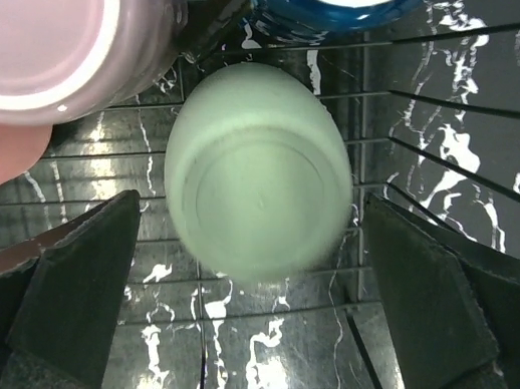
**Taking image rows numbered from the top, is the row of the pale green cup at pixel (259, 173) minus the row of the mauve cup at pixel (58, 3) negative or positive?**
Positive.

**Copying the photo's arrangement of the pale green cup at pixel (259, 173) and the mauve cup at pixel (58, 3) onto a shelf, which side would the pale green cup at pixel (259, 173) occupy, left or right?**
Right.

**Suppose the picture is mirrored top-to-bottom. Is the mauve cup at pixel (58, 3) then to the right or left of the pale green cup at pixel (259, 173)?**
Left.

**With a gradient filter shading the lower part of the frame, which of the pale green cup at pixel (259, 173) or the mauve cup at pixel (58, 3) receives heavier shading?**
The pale green cup.

